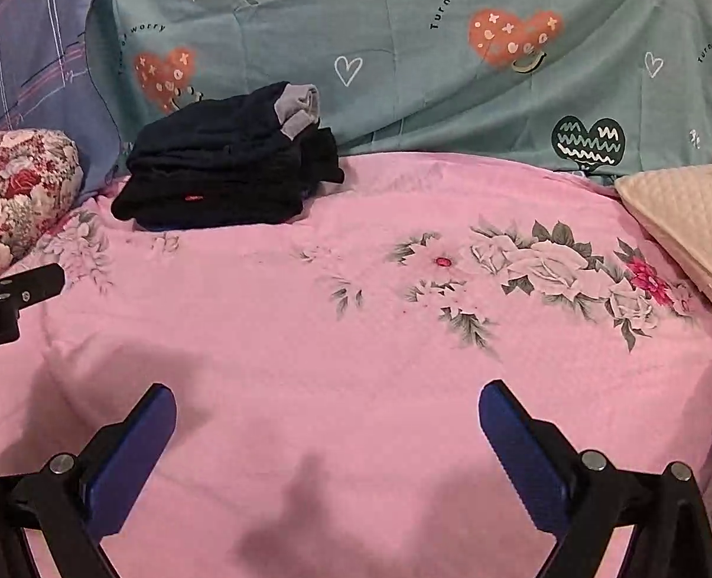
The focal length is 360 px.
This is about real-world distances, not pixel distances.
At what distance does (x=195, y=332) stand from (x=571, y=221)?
455 millimetres

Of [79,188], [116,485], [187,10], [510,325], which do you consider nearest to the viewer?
[116,485]

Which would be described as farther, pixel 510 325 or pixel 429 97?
pixel 429 97

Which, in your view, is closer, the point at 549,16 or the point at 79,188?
the point at 549,16

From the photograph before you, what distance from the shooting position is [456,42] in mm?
448

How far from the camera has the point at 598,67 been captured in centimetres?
42.8

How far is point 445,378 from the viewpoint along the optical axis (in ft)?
0.807

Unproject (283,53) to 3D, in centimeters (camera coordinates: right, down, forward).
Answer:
(-11.1, -37.9, 48.9)

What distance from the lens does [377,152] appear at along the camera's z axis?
548 mm

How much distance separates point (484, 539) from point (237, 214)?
1.299ft

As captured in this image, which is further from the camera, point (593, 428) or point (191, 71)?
point (191, 71)

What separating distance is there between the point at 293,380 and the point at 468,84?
48.9 centimetres

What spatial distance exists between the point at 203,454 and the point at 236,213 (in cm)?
29.0

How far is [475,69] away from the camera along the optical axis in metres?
0.456

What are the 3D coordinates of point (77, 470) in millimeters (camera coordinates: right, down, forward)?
(-62, 42, 57)

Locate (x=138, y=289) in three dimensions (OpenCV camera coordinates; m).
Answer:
(-0.234, 0.002, 0.343)

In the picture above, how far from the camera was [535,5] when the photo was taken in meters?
0.390

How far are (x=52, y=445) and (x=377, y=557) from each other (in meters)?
0.235

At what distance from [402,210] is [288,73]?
1.024 feet

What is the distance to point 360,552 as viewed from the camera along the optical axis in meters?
0.146

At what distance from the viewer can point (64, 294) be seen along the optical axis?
0.344 metres

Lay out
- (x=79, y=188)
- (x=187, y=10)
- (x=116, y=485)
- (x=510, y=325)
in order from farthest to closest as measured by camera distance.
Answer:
(x=79, y=188), (x=187, y=10), (x=510, y=325), (x=116, y=485)

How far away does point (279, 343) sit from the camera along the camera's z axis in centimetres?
28.1
